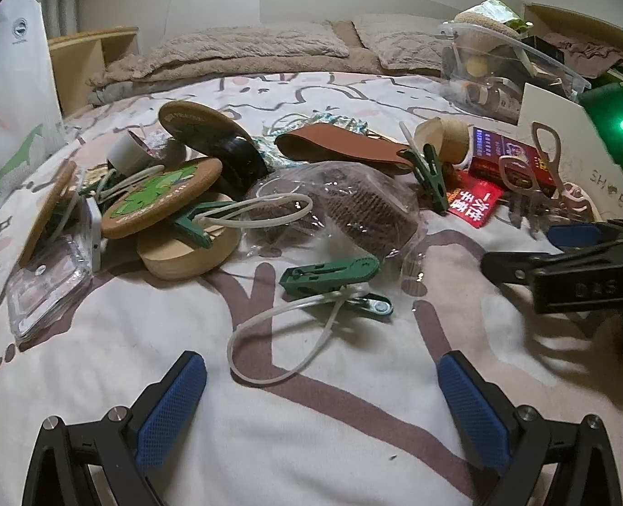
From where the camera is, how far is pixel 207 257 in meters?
0.143

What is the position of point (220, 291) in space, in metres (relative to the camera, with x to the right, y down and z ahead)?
(-0.045, 0.019, 0.133)

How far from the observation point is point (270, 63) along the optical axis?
0.679 m

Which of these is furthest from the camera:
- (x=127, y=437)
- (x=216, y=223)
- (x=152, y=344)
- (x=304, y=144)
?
(x=304, y=144)

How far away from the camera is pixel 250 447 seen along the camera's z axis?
0.077m

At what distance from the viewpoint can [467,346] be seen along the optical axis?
0.105 m

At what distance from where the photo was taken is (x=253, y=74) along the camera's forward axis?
23.40 inches

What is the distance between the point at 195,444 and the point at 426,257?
146 mm

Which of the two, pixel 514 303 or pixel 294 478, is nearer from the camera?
pixel 294 478

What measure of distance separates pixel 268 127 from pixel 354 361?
313 millimetres

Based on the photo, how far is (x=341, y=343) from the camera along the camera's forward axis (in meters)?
0.110

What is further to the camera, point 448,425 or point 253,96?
point 253,96

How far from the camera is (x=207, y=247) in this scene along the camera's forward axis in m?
0.139

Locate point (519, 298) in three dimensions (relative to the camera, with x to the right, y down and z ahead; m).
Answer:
(0.117, 0.023, 0.124)

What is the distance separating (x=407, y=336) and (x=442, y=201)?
4.52 inches

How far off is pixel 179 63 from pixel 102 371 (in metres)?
0.877

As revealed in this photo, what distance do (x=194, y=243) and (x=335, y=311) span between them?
81 millimetres

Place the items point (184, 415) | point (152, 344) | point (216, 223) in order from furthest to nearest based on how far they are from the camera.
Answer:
point (216, 223) → point (152, 344) → point (184, 415)

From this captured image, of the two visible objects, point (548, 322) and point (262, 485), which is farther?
point (548, 322)

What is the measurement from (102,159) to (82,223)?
0.193 meters

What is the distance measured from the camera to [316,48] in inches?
26.93

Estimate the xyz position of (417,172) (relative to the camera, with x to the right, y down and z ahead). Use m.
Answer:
(0.074, -0.058, 0.181)

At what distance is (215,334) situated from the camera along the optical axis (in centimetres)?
11.3
